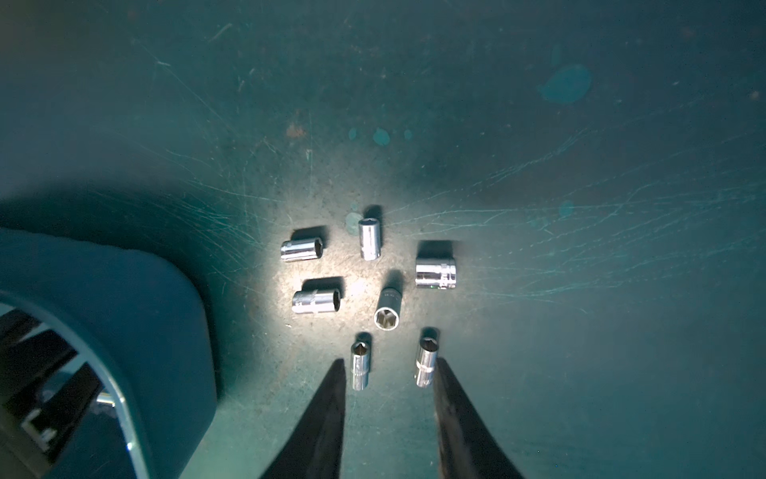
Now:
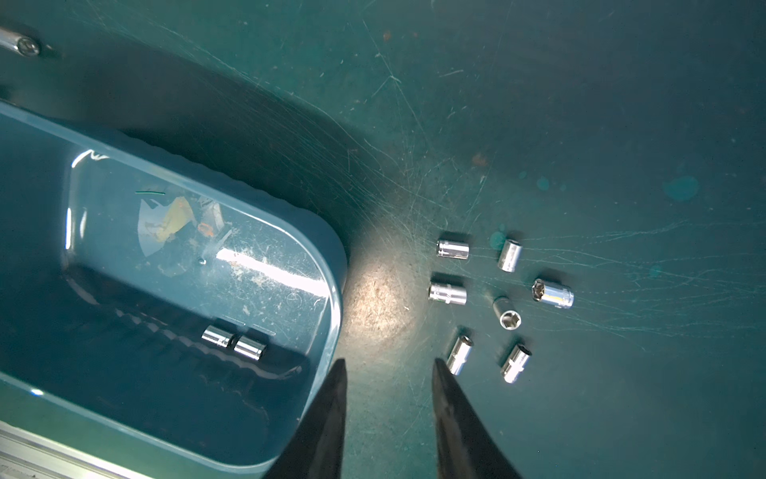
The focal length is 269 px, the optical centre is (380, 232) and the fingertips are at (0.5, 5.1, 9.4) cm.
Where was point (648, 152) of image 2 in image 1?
[503, 48]
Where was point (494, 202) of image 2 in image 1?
[333, 178]
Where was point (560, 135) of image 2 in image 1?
[379, 65]
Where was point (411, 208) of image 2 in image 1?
[246, 213]
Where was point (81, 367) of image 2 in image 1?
out of view
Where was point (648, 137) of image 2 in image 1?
[495, 27]
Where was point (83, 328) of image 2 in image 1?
out of view
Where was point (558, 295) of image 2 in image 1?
[436, 275]
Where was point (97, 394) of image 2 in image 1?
out of view
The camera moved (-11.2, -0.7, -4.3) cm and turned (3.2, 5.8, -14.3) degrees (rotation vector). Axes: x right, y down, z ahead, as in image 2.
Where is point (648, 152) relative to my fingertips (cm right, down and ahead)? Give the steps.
Match in image 1: (503, 48)
Lens distortion: small
Without the rotation = (503, 48) rotated by (-3.2, -5.8, 14.3) degrees = (504, 106)
Shift in x = 504 − 648 = -144 px
Pixels from centre = 504 − 380 = 124 px
Depth = (focal length × move right − pixels from centre × move ahead) / shift = (269 × (-11.2) − 124 × (-4.3)) / (-144) = (-3012.8 − (-533.2)) / (-144) = -2479.6 / (-144) = 17.2 cm
Right of the camera ≈ 17.2 cm
Down from the camera ≈ -4.8 cm
From the fingertips = (right, down, depth) − fingertips = (17.2, -4.8, 17.2) − (0.5, 5.1, 9.4) = (16.7, -9.9, 7.8) cm
If I closed now, would that point be between the fingertips? no
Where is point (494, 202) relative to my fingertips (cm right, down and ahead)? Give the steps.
Match in image 1: (333, 178)
Lens distortion: small
Without the rotation = (333, 178) rotated by (-3.2, -5.8, 14.3) degrees = (319, 179)
Shift in x = 319 − 494 = -175 px
Pixels from centre = 319 − 380 = -61 px
Depth = (focal length × move right − pixels from centre × move ahead) / shift = (269 × (-11.2) − (-61) × (-4.3)) / (-175) = (-3012.8 − 262.3) / (-175) = -3275.1 / (-175) = 18.7 cm
Right of the camera ≈ 7.9 cm
Down from the camera ≈ -1.9 cm
From the fingertips = (right, down, depth) − fingertips = (7.9, -1.9, 18.7) − (0.5, 5.1, 9.4) = (7.4, -7.0, 9.3) cm
If I closed now, would that point be between the fingertips? no
